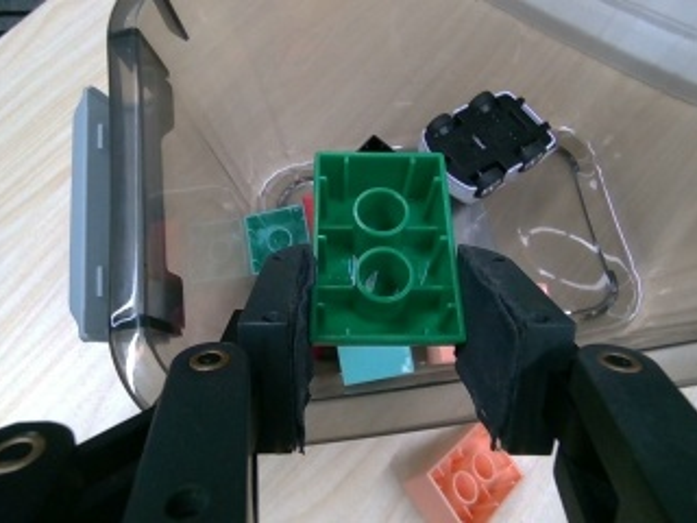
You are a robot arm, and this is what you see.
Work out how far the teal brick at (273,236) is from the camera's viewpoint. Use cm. 23.9 centimeters
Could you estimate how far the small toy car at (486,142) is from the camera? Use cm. 22.6 centimeters
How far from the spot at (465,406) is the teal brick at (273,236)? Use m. 0.151 meters
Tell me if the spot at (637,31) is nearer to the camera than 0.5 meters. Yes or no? yes
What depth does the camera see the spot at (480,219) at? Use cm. 26.0 centimeters
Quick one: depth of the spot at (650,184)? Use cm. 26.9 centimeters
